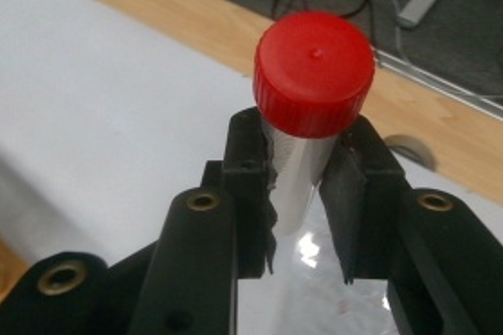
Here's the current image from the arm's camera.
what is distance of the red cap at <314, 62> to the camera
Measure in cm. 5.5
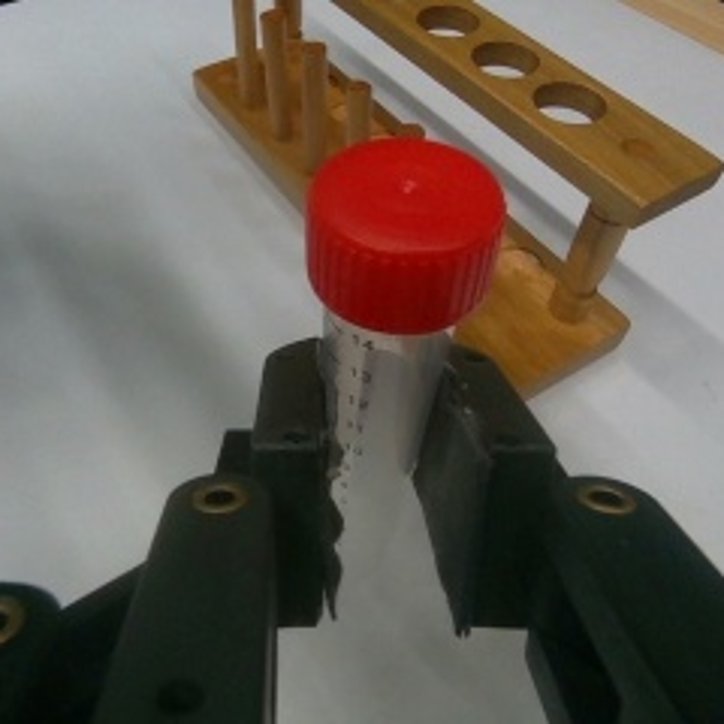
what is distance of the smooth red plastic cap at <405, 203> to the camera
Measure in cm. 5.7
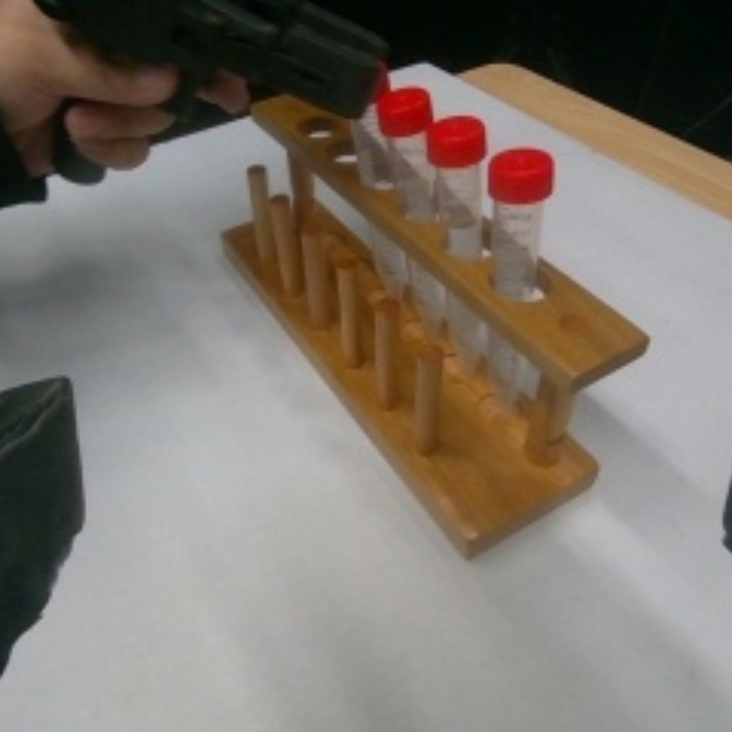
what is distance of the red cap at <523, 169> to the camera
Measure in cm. 20.9
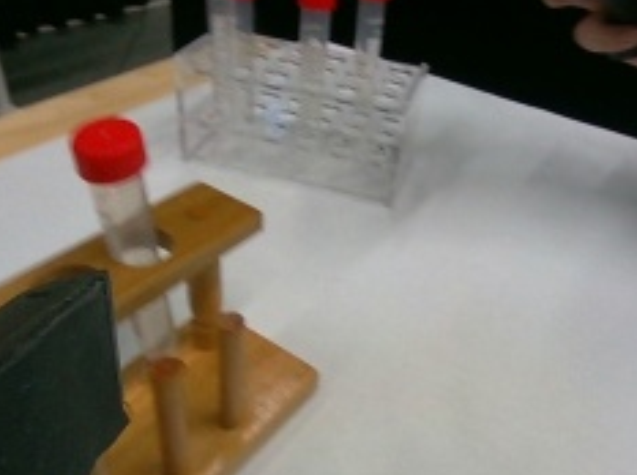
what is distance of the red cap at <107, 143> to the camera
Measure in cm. 17.2
